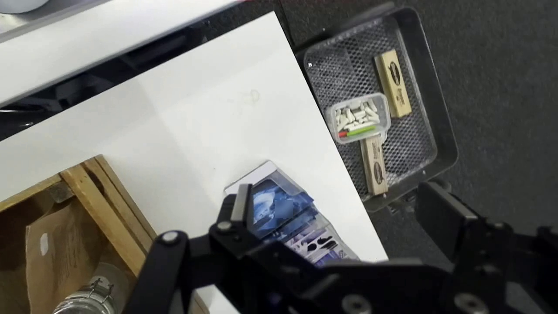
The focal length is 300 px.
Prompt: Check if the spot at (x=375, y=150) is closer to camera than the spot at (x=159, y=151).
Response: No.

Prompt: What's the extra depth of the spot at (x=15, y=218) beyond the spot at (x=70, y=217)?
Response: 9 cm.

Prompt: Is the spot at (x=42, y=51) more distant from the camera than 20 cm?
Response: Yes.

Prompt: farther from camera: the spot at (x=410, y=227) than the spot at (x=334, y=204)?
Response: Yes.

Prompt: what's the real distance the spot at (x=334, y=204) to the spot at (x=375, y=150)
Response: 18 cm.

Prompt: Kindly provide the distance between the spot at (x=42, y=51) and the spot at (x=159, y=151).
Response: 22 cm.

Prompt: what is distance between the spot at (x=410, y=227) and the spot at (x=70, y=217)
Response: 156 cm.

